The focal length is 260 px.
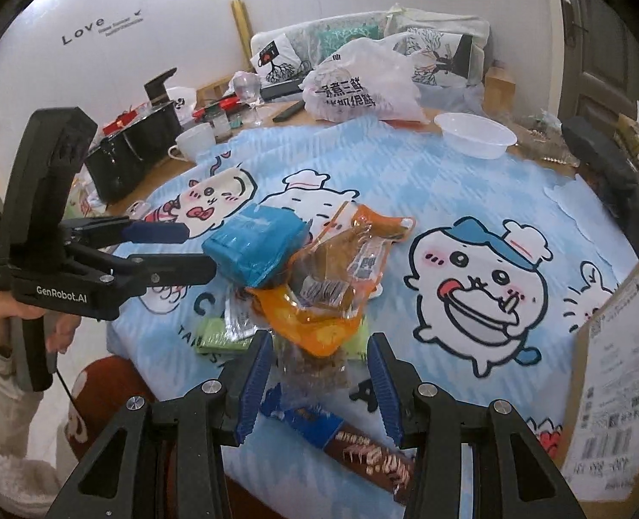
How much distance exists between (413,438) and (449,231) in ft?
0.72

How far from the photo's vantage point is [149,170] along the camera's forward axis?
20.38 inches

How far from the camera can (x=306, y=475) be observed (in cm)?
12.1

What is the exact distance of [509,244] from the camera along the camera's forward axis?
0.21 metres

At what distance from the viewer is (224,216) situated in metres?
0.32

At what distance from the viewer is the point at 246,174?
359 millimetres

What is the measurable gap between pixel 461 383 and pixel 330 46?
1783mm

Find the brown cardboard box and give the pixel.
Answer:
[609,409]

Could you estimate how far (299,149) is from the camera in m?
0.38

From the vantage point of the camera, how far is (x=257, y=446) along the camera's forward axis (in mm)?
137

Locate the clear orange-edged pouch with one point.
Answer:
[330, 289]

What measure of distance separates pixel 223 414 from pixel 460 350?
6.34 inches

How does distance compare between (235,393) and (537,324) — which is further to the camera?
(537,324)

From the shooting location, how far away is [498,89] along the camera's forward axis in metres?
0.63

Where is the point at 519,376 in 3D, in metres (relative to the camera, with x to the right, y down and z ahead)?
(0.144, 0.081, 0.134)

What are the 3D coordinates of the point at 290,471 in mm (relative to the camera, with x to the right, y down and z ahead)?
(-18, 130, 123)

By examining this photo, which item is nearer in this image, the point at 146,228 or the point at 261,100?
the point at 146,228

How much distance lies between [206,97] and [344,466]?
213.4 cm

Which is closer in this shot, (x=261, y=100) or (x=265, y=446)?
(x=265, y=446)
